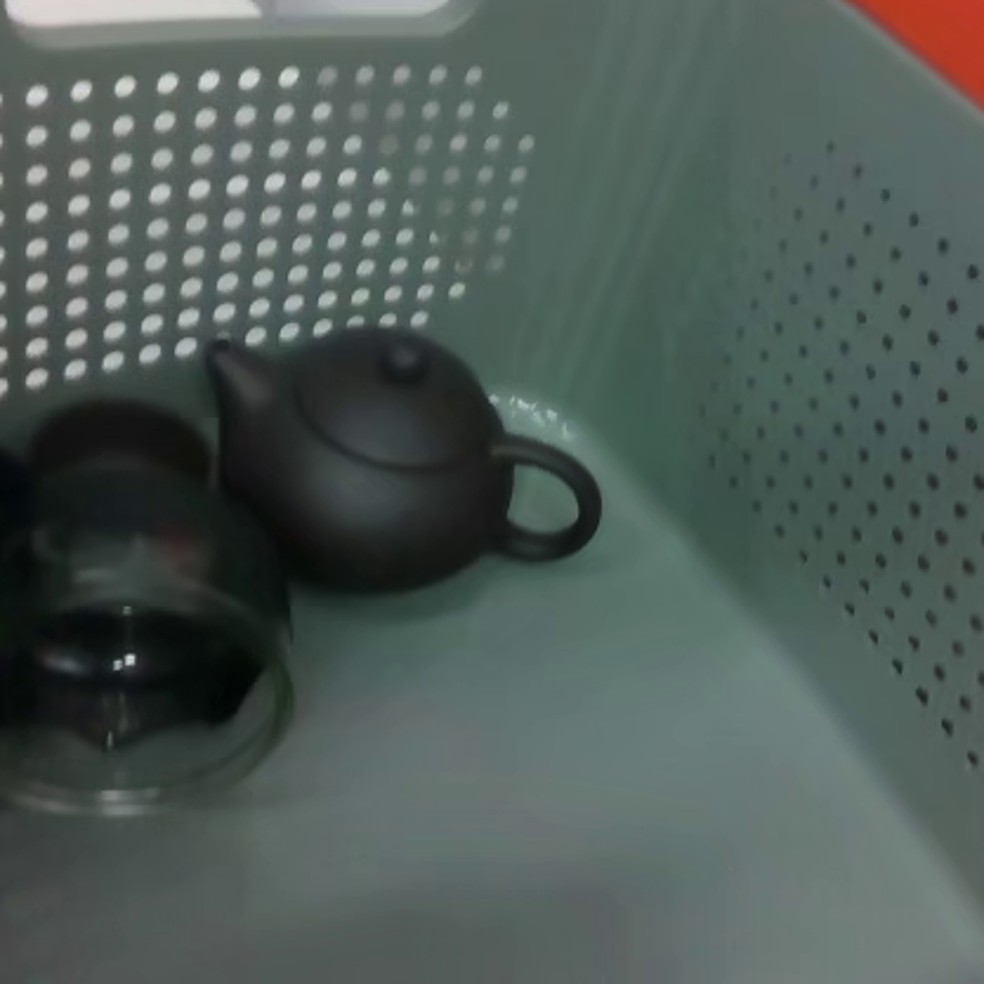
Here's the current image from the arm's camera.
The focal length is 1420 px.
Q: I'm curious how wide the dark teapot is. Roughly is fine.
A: 89 mm.
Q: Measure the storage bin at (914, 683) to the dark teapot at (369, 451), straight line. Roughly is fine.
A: 156 mm.
